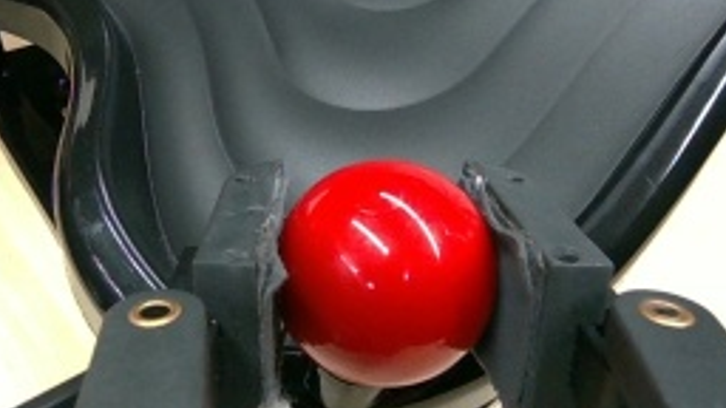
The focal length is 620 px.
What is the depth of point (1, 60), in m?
0.298
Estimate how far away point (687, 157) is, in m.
0.123
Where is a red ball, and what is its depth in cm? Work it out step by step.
Pixel: (384, 245)
Edge pixels: (290, 274), (494, 274)
Size in the image = 494 - 290 = 204 px
Actual size: about 2.8 cm
Depth = focal length * actual size / size in the image = 620 * 2.8 / 204 = 8.5 cm
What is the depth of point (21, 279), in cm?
23.5
